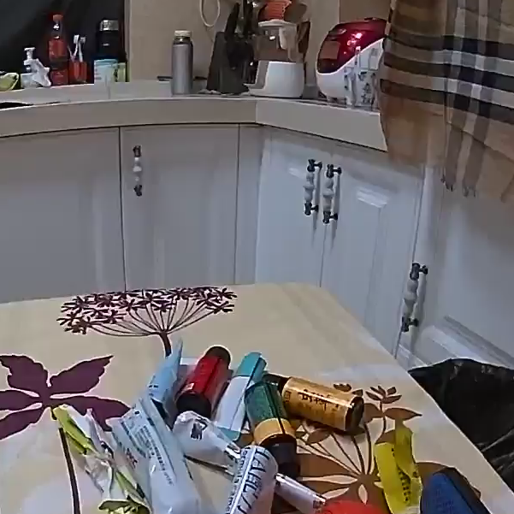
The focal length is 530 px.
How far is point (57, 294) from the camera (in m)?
1.247
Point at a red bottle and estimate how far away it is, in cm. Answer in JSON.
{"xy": [202, 381], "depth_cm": 34.6}
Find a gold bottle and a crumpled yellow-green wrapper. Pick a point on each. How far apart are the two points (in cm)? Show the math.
Gold bottle: pixel (319, 401), depth ~ 32.6 cm
Crumpled yellow-green wrapper: pixel (106, 469), depth ~ 27.7 cm
Gap across the image ~ 13.0 cm
Depth gap = 32.6 - 27.7 = 4.9 cm
Straight-line distance = sqrt(gap across the image**2 + depth gap**2) = sqrt(13.0**2 + 4.9**2) = 13.9 cm
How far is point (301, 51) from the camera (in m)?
1.424
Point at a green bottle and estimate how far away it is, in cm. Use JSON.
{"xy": [268, 415], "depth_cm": 31.1}
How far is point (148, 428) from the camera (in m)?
0.285
